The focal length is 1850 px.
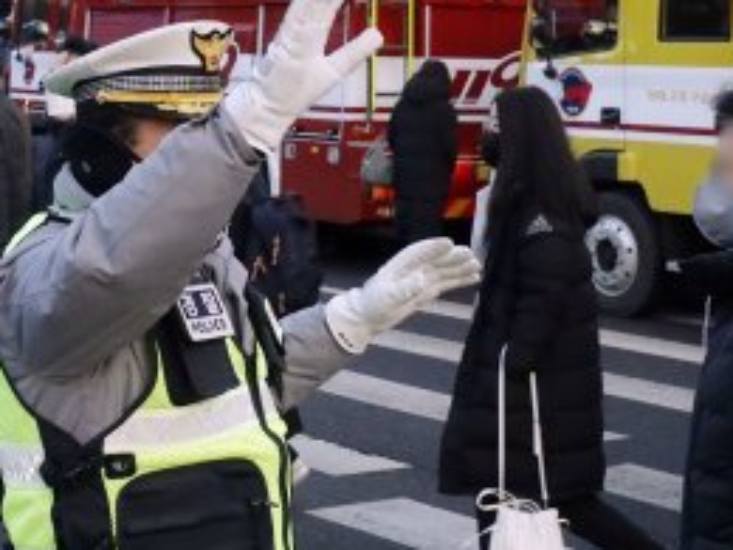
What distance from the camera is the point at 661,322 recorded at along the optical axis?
42.6ft

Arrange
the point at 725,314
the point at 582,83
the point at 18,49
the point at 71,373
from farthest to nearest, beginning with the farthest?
the point at 18,49 > the point at 582,83 > the point at 725,314 > the point at 71,373

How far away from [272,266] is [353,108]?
8.33 metres

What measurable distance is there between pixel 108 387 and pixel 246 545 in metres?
0.30

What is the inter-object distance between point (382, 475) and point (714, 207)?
17.4 feet

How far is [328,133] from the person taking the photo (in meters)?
15.6

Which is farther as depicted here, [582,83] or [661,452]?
[582,83]

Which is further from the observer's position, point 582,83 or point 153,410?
point 582,83

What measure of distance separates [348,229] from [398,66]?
2232 millimetres

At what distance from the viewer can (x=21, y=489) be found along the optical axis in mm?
2722

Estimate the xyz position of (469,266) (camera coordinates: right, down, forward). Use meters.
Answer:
(0.18, -0.02, 3.29)

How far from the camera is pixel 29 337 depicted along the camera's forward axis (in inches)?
102

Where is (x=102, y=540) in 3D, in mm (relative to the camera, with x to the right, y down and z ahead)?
(-375, 377, 2639)

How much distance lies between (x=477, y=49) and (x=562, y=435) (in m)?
10.2

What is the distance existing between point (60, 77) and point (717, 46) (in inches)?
400

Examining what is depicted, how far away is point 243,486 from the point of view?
2685 mm

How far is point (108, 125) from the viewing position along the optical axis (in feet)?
9.17

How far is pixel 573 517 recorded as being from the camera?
597cm

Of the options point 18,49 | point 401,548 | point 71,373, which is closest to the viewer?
point 71,373

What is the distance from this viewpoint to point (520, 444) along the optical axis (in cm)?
588

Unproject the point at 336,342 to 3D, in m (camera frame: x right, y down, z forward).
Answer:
(-0.05, 0.12, 3.19)

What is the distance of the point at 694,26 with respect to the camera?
12672mm
